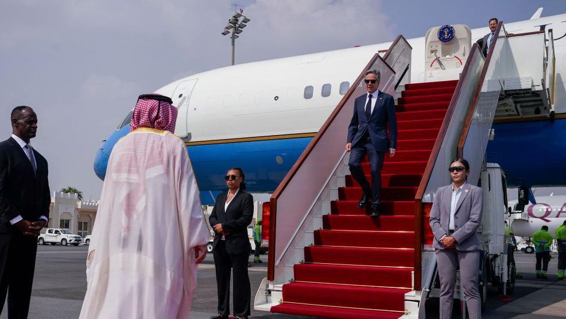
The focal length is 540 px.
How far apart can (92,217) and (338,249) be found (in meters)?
55.6

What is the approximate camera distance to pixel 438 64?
36.0 ft

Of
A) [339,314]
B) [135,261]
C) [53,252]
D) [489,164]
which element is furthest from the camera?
[53,252]

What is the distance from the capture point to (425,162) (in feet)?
23.5

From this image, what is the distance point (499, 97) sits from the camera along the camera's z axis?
31.1 ft

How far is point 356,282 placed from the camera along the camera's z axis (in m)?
5.66

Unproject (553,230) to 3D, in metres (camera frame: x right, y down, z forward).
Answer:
(21.28, 5.55, 42.66)

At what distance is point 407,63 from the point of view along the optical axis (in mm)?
10680

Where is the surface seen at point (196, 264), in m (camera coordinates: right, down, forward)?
(-0.50, 0.61, 3.14)

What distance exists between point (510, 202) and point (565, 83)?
35.9m

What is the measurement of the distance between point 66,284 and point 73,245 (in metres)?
34.3

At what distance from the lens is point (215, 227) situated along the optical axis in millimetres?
5965

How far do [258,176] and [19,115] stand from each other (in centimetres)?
855

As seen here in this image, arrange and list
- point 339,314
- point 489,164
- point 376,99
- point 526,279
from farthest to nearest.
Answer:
1. point 526,279
2. point 489,164
3. point 376,99
4. point 339,314

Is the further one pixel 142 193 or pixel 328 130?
pixel 328 130

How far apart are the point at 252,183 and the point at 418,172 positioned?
6.67 m

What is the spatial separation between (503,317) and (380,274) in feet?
6.92

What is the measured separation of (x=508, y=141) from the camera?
10.3 metres

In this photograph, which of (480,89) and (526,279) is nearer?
(480,89)

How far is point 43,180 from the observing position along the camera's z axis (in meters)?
4.64

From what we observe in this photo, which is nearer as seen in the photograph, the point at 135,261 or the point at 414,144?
the point at 135,261

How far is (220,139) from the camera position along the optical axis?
1300 cm

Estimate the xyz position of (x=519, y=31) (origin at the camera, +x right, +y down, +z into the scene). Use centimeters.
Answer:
(468, -253, 1073)
